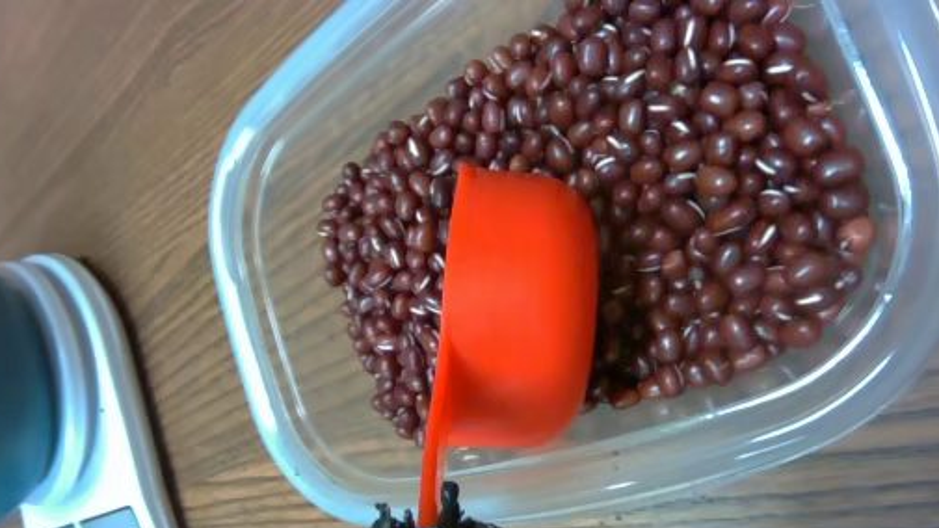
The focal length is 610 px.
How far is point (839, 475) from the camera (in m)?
0.152
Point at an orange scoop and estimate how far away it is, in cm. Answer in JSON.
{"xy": [519, 270], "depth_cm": 10.9}
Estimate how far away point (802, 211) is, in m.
0.116
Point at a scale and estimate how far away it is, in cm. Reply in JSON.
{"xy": [99, 514], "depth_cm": 33.2}
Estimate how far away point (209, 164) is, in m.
0.289
